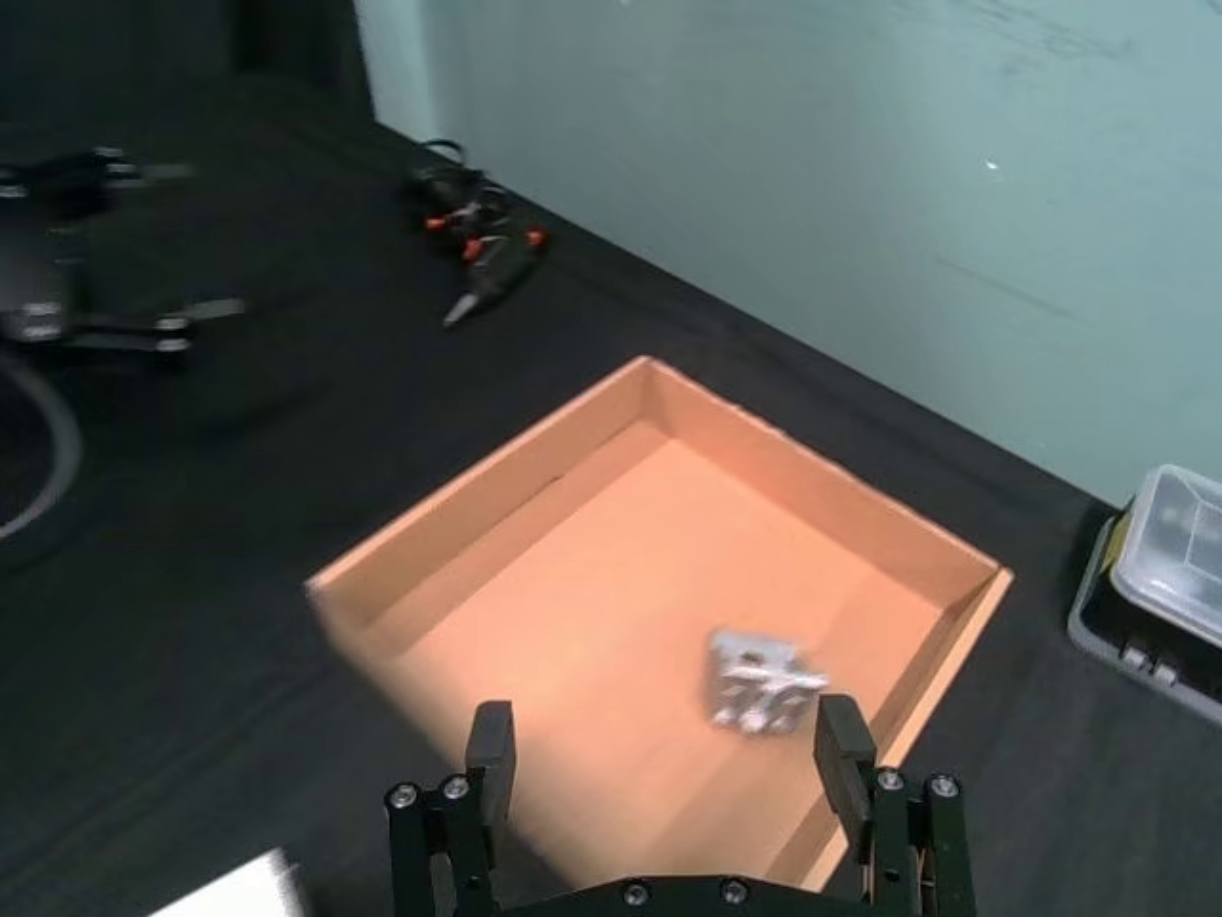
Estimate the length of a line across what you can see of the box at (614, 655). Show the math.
Physical size ≈ 20.7 cm
Endpoints: (513, 818), (760, 423)
Apparent size = √((760 − 513)² + (818 − 423)²) = 466 px
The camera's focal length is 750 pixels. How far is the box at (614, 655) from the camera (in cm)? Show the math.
Depth = focal length × physical size ÷ apparent size = 750 × 20.7 ÷ 466 = 33.3 cm
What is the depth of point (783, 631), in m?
0.33
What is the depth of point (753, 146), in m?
0.74
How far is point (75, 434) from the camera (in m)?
0.38
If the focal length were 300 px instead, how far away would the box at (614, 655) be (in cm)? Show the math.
Depth = focal length × physical size ÷ apparent size = 300 × 20.7 ÷ 466 = 13.3 cm
